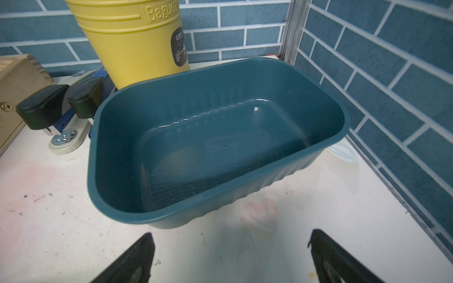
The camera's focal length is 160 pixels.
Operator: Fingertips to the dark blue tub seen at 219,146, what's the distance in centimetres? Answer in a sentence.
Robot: I estimate 13.6 centimeters.
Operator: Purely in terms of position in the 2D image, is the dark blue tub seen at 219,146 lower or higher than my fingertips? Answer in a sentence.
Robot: In the 2D image, the dark blue tub seen at 219,146 appears higher than the fingertips.
